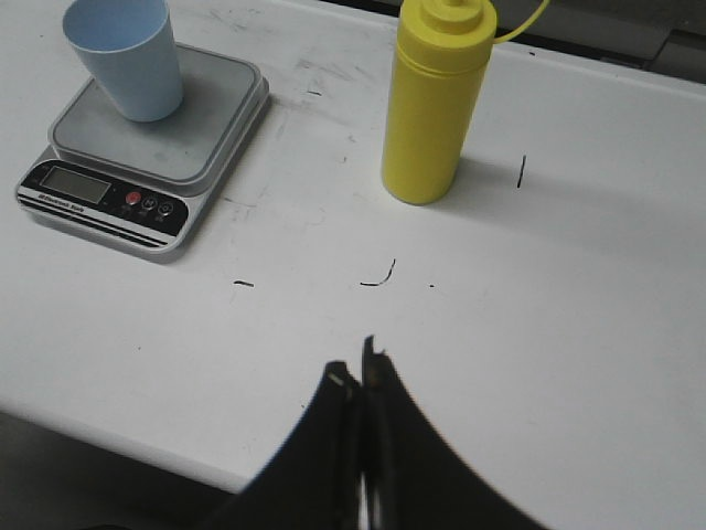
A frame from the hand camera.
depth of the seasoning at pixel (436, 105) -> 14.0 inches
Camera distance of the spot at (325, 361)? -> 15.5 inches
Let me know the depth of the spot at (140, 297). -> 16.4 inches
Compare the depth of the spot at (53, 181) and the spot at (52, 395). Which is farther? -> the spot at (53, 181)
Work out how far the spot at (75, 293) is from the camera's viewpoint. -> 16.4 inches
